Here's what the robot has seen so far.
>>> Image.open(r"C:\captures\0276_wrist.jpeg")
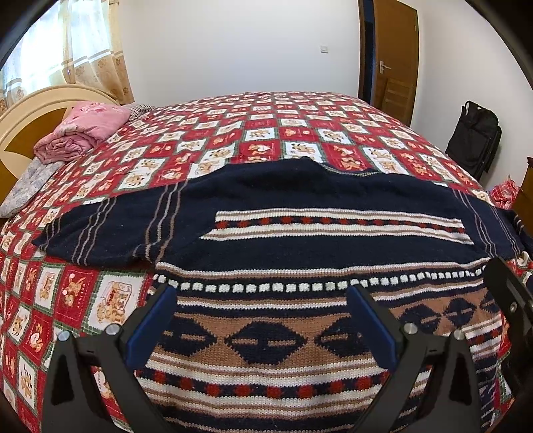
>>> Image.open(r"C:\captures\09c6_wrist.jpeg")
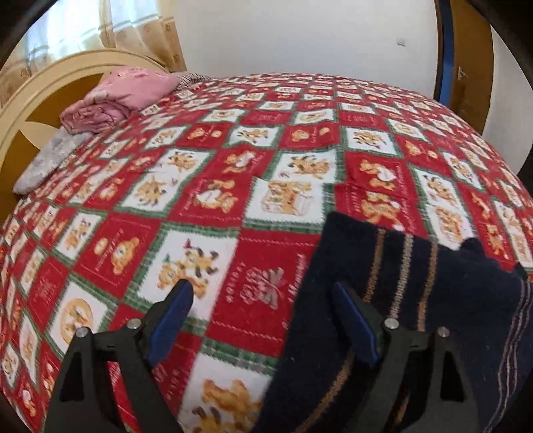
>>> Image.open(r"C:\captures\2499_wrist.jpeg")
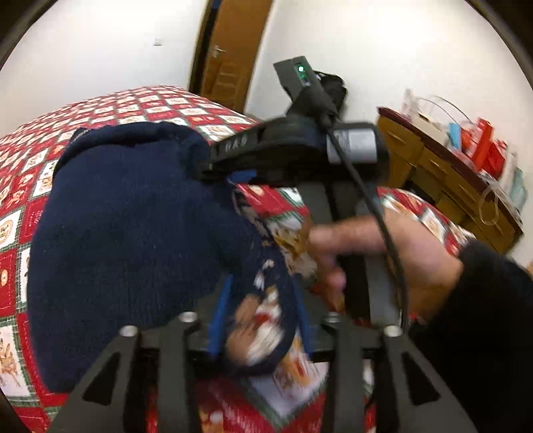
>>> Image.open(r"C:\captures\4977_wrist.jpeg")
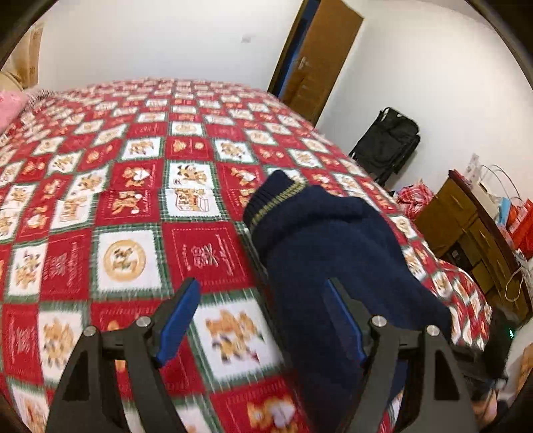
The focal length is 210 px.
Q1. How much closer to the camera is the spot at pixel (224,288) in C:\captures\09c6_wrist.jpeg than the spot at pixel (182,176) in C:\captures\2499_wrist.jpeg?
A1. 0.041 m

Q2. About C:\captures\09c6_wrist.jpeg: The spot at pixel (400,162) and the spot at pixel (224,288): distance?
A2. 0.262 m

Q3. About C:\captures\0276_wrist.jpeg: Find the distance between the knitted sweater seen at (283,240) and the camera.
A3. 0.220 m

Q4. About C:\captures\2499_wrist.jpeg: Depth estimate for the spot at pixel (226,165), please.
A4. 0.141 m

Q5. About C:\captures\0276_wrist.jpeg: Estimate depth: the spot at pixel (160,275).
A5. 0.183 m

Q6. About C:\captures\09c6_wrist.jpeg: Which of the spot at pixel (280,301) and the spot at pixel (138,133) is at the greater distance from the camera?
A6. the spot at pixel (138,133)

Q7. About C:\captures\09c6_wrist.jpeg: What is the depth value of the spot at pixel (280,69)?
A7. 1.402 m

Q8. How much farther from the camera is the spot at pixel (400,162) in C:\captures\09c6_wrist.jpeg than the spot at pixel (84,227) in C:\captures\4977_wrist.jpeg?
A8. 0.029 m

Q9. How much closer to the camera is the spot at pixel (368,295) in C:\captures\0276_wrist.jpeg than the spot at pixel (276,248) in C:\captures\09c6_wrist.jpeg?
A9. 0.070 m

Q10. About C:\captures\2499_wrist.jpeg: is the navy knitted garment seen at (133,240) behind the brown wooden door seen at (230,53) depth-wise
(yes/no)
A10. no

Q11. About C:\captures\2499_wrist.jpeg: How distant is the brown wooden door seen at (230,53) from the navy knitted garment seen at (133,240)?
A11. 2.454 m

